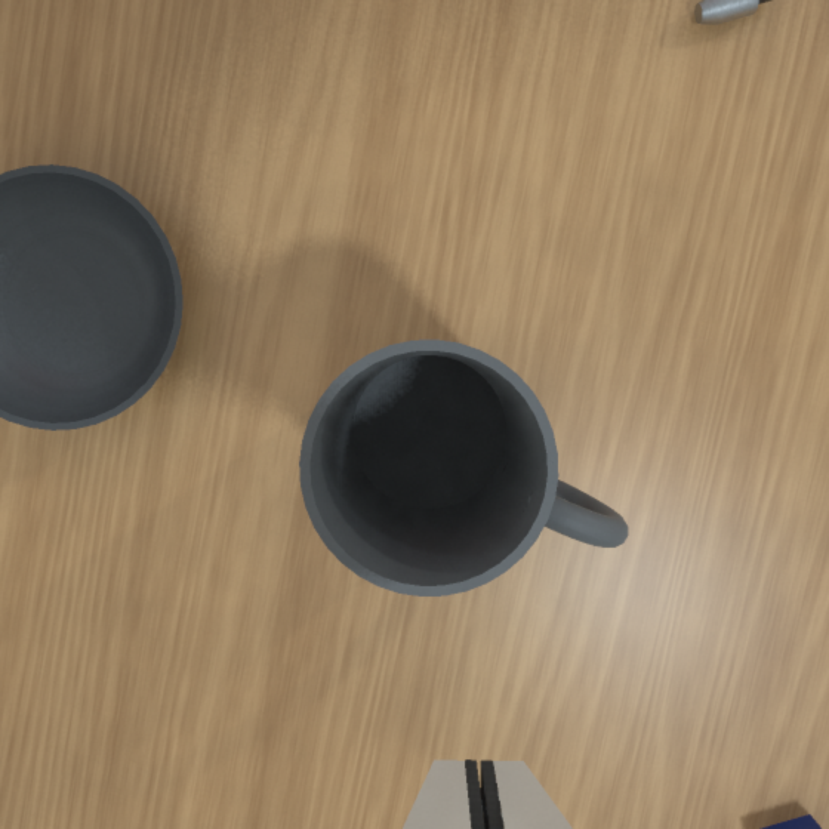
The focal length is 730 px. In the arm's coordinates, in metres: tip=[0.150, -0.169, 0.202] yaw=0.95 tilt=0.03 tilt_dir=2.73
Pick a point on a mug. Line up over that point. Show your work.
Mug: at (438, 471)
Going straight down, the gripper lands at: (451, 545)
Offset right in the image ≈ -0.005 m
Offset up in the image ≈ 0.033 m
Image right, in the arm's axes = (cos(yaw), sin(yaw)) = (cos(0.95), sin(0.95)) = (0.582, 0.813)
Image up, in the arm's axes = (-sin(yaw), cos(yaw)) = (-0.813, 0.582)
Move = offset right · image right + offset up · image up = -0.005 · (0.582, 0.813) + 0.033 · (-0.813, 0.582) = (-0.030, 0.015) m
Goal = tip + move = (0.150, -0.169) + (-0.030, 0.015) = (0.120, -0.154) m
Distance to move = √((-0.030)² + 0.015²) = 0.034 m
Lined up to begin with (within 0.02 m)? 0.034 ≥ 0.02, so no
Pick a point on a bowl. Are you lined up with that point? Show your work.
Bowl: at (80, 298)
Going straight down, the gripper lands at: (451, 545)
Offset right in the image ≈ -0.158 m
Offset up in the image ≈ 0.107 m
Image right, in the arm's axes = (cos(yaw), sin(yaw)) = (cos(0.95), sin(0.95)) = (0.582, 0.813)
Image up, in the arm's axes = (-sin(yaw), cos(yaw)) = (-0.813, 0.582)
Move = offset right · image right + offset up · image up = -0.158 · (0.582, 0.813) + 0.107 · (-0.813, 0.582) = (-0.179, -0.066) m
Goal = tip + move = (0.150, -0.169) + (-0.179, -0.066) = (-0.029, -0.235) m
Distance to move = √((-0.179)² + (-0.066)²) = 0.191 m
Lined up (within 0.02 m)? 0.191 ≥ 0.02, so no
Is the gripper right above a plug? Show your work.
Plug: at (724, 11)
Going straight down, the gripper lands at: (451, 545)
Offset right in the image ≈ 0.107 m
Offset up in the image ≈ 0.219 m
Image right, in the arm's axes = (cos(yaw), sin(yaw)) = (cos(0.95), sin(0.95)) = (0.582, 0.813)
Image up, in the arm's axes = (-sin(yaw), cos(yaw)) = (-0.813, 0.582)
Move = offset right · image right + offset up · image up = 0.107 · (0.582, 0.813) + 0.219 · (-0.813, 0.582) = (-0.116, 0.214) m
Goal = tip + move = (0.150, -0.169) + (-0.116, 0.214) = (0.034, 0.045) m
Distance to move = √((-0.116)² + 0.214²) = 0.243 m
Lined up (within 0.02 m)? 0.243 ≥ 0.02, so no
